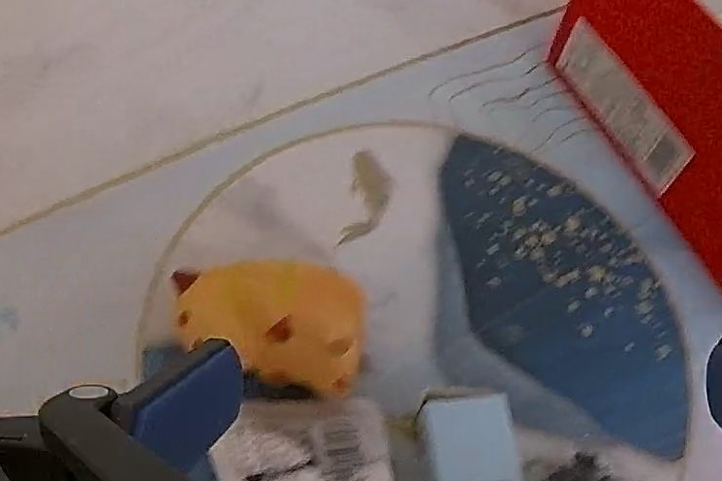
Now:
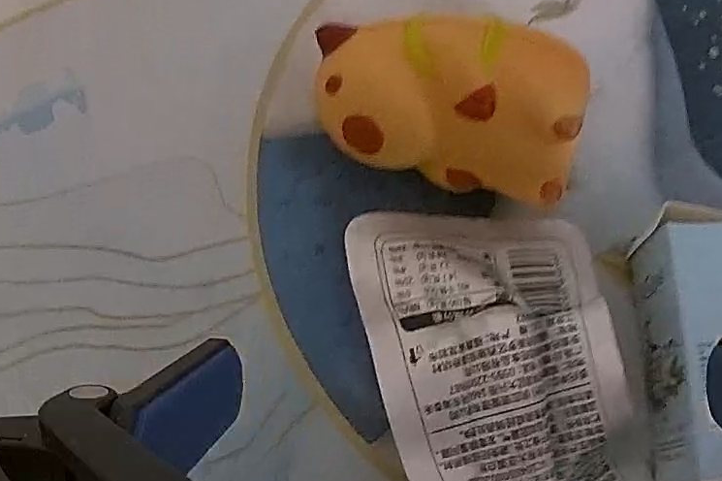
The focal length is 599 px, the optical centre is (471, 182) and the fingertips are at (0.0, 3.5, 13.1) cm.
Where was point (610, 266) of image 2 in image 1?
[401, 429]
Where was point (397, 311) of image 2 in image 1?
[241, 471]
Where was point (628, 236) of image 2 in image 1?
[412, 407]
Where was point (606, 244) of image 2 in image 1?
[398, 414]
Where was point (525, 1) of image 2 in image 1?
[335, 226]
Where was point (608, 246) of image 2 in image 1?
[400, 415]
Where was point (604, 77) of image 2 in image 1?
[396, 283]
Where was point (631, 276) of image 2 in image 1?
[416, 437]
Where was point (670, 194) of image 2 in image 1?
[446, 374]
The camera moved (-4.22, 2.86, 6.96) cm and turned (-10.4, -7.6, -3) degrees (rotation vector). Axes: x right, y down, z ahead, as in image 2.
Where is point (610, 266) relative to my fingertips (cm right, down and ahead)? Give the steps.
Same point in image 1: (401, 429)
Lens distortion: too large to triangulate
Estimated depth ≈ 16.4 cm
Right of the camera = (x - centre x) * depth / focal length = (610 - 471) * 16.4 / 599 = 3.8 cm
Down from the camera = (y - centre y) * depth / focal length = (266 - 182) * 16.4 / 599 = 2.3 cm
From the fingertips = (right, down, depth) - fingertips = (3.8, 2.3, 16.4) - (0.0, 3.5, 13.1) = (3.8, -1.2, 3.3) cm
Between the fingers? no
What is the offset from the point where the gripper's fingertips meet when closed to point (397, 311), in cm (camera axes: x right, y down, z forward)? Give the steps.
Same point in image 1: (241, 471)
Lens distortion: too large to triangulate
Estimated depth ≈ 14.0 cm
Right of the camera = (x - centre x) * depth / focal length = (397 - 471) * 14.0 / 599 = -1.7 cm
Down from the camera = (y - centre y) * depth / focal length = (311 - 182) * 14.0 / 599 = 3.0 cm
From the fingertips = (right, down, depth) - fingertips = (-1.7, 3.0, 14.0) - (0.0, 3.5, 13.1) = (-1.7, -0.5, 0.9) cm
Between the fingers? maybe
